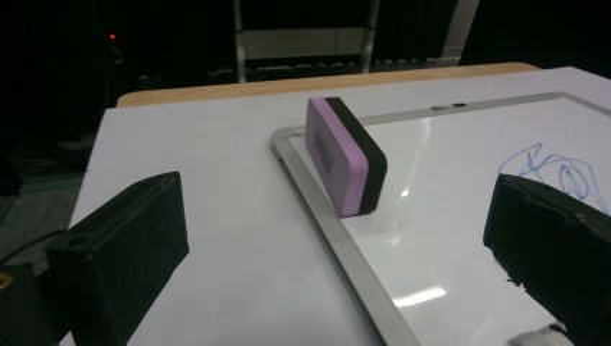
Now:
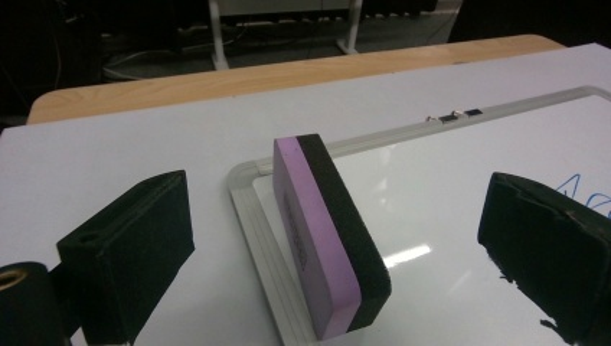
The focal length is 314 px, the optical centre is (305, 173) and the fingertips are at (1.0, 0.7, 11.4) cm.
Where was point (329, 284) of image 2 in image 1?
[349, 160]
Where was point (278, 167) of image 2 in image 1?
[311, 116]
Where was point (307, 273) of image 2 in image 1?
[332, 173]
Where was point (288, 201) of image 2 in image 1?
[319, 135]
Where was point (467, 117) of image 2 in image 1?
[454, 108]
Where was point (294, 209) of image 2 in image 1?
[324, 137]
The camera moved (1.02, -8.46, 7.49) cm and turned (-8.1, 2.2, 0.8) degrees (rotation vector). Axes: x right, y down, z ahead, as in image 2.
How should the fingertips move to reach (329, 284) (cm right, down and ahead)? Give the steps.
Match in image 1: (349, 160)
Lens distortion: small
Corrected for the turn = (349, 160) rotated by (8.1, -2.2, -0.8) degrees = (337, 115)
Disparity in y = 115 - 284 = -169 px
Pixels from centre = 115 - 173 = -58 px
Depth = (focal length * move down - pixels from centre * move ahead) / disparity = (314 * (-8.46) - (-58) * 7.49) / (-169) = (-2656.44 - (-434.42)) / (-169) = -2222.02 / (-169) = 13.1 cm
Right of the camera = (x - centre x) * depth / focal length = (329 - 305) * 13.1 / 314 = 1.0 cm
Down from the camera = (y - centre y) * depth / focal length = (284 - 173) * 13.1 / 314 = 4.6 cm
From the fingertips = (right, down, depth) - fingertips = (1.0, 4.6, 13.1) - (1.0, 0.7, 11.4) = (0.0, 3.9, 1.7) cm
If I closed now, would that point be between the fingertips? no
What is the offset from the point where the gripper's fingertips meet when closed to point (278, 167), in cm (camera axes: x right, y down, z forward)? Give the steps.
Match in image 1: (311, 116)
Lens distortion: small
Corrected for the turn = (311, 116) rotated by (8.1, -2.2, -0.8) degrees = (298, 69)
Disparity in y = 69 - 167 = -98 px
Pixels from centre = 69 - 173 = -104 px
Depth = (focal length * move down - pixels from centre * move ahead) / disparity = (314 * (-8.46) - (-104) * 7.49) / (-98) = (-2656.44 - (-778.96)) / (-98) = -1877.48 / (-98) = 19.2 cm
Right of the camera = (x - centre x) * depth / focal length = (278 - 305) * 19.2 / 314 = -1.7 cm
Down from the camera = (y - centre y) * depth / focal length = (167 - 173) * 19.2 / 314 = -0.4 cm
From the fingertips = (right, down, depth) - fingertips = (-1.7, -0.4, 19.2) - (1.0, 0.7, 11.4) = (-2.7, -1.1, 7.8) cm
If I closed now, would that point be between the fingertips? no
